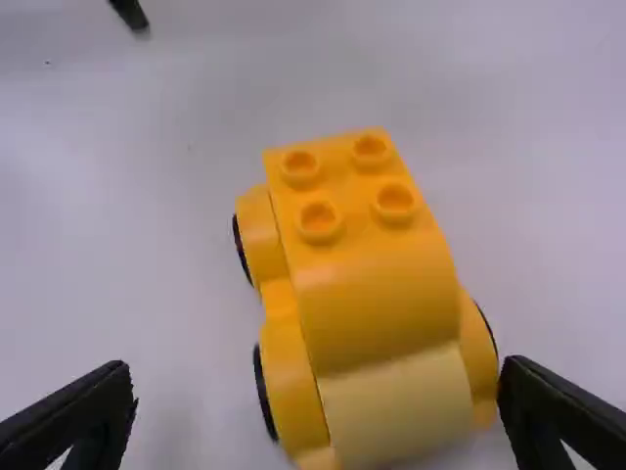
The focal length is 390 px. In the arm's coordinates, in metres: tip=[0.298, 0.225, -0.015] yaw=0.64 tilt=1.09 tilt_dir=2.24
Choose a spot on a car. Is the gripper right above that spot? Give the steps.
Car: at (367, 305)
Where the gripper would land: (316, 380)
Offset right in the image ≈ 0.013 m
Offset up in the image ≈ 0.007 m
Image right, in the arm's axes = (cos(yaw), sin(yaw)) = (cos(0.64), sin(0.64)) = (0.802, 0.597)
Image up, in the arm's axes = (-sin(yaw), cos(yaw)) = (-0.597, 0.802)
Move = offset right × image right + offset up × image up = 0.013 × (0.802, 0.597) + 0.007 × (-0.597, 0.802) = (0.006, 0.013) m
Goal = tip + move = (0.298, 0.225) + (0.006, 0.013) = (0.304, 0.238) m
Length of the move = √(0.006² + 0.013²) = 0.014 m
Lined up (within 0.02 m)? 0.014 < 0.02, so yes
